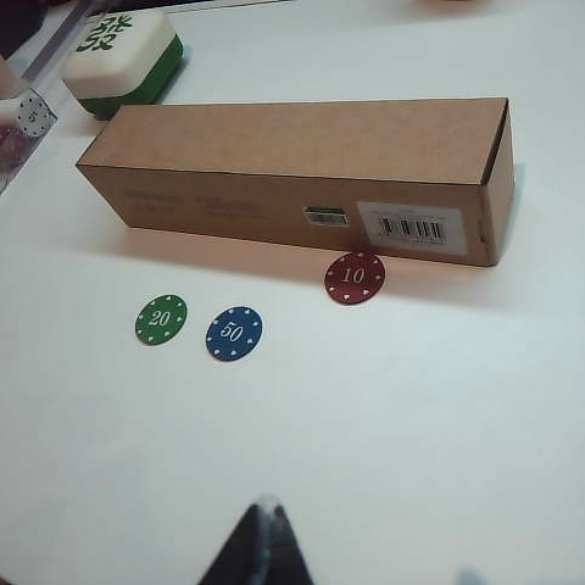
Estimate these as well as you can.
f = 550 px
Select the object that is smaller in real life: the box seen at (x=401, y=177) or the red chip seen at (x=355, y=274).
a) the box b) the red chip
b)

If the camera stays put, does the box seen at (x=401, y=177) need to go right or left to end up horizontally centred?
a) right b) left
b)

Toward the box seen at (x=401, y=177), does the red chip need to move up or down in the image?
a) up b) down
a)

